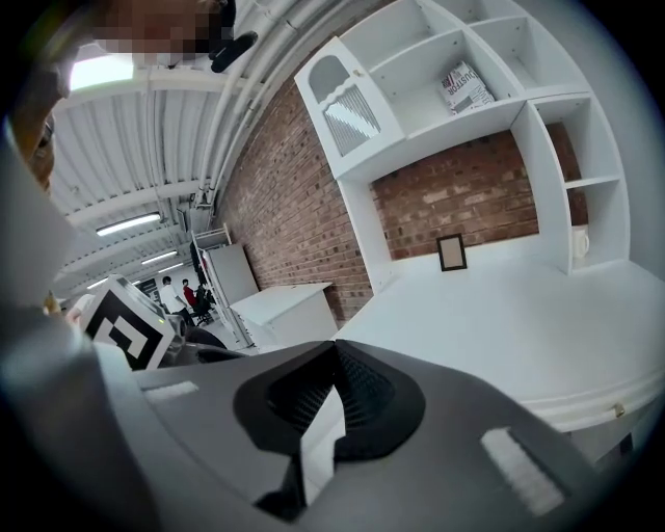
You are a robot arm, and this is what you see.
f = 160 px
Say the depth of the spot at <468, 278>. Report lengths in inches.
17.8
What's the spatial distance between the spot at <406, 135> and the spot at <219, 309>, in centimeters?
311.0
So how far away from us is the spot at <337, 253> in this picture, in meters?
1.092
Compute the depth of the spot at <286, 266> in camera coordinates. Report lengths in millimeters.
1580
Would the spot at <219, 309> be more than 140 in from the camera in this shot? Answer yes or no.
No
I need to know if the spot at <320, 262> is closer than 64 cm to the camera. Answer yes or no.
No
